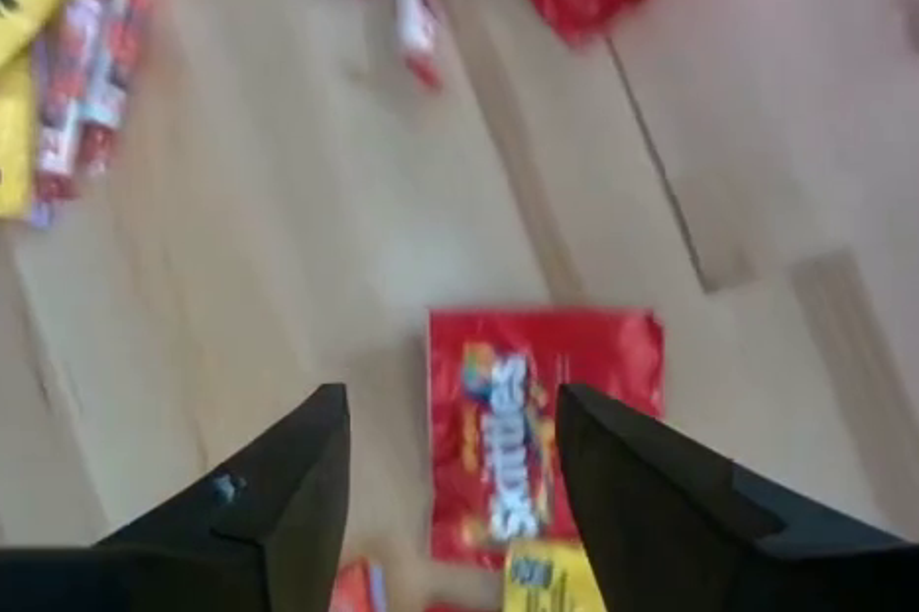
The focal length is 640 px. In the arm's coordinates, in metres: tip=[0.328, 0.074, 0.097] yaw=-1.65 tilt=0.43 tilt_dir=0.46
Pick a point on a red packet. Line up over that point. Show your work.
Red packet: at (506, 353)
Where the gripper would land: (515, 370)
Gap right in the image ~ -0.002 m
Gap up in the image ~ 0.005 m
Image right, in the arm's axes = (cos(yaw), sin(yaw)) = (cos(-1.65), sin(-1.65)) = (-0.079, -0.997)
Image up, in the arm's axes = (-sin(yaw), cos(yaw)) = (0.997, -0.079)
Move = gap right * image right + gap up * image up = -0.002 * (-0.079, -0.997) + 0.005 * (0.997, -0.079) = (0.005, 0.002) m
Target = tip + move = (0.328, 0.074) + (0.005, 0.002) = (0.333, 0.076) m
Distance to move = sqrt(0.005**2 + 0.002**2) = 0.005 m
Lined up already (within 0.02 m)? 0.005 < 0.02, so yes
